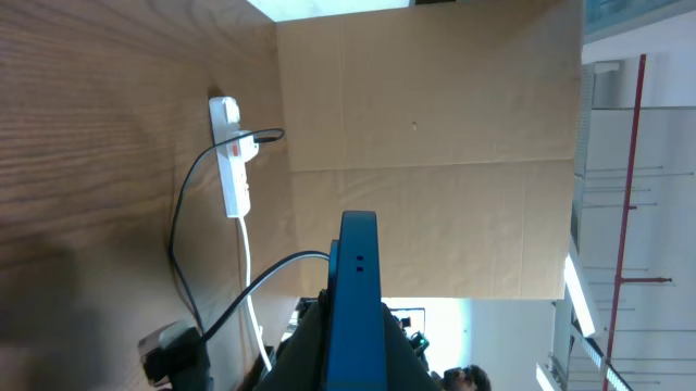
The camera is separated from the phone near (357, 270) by 0.094 m.
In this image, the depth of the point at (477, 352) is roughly 3.685 m.
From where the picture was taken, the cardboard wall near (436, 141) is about 0.937 m away.
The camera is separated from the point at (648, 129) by 2.501 m.
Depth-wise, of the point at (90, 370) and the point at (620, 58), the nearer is the point at (90, 370).
